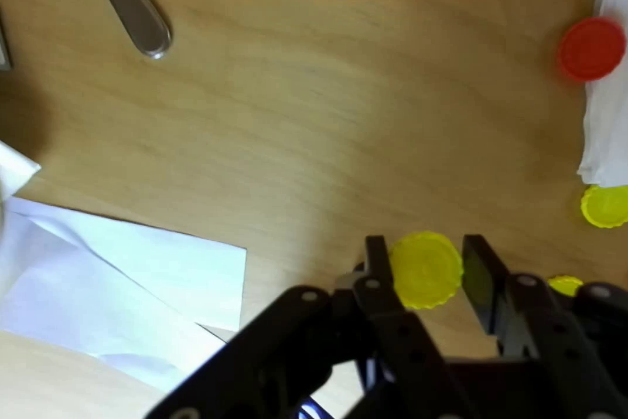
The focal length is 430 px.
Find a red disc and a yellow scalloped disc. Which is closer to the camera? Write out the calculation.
Red disc: pixel (593, 44), depth ≈ 22.4 cm
Yellow scalloped disc: pixel (611, 204), depth ≈ 25.7 cm
Comparison: 22.4 < 25.7
Closer to the camera: red disc
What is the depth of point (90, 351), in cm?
33.6
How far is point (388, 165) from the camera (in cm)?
26.9
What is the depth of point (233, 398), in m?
0.084
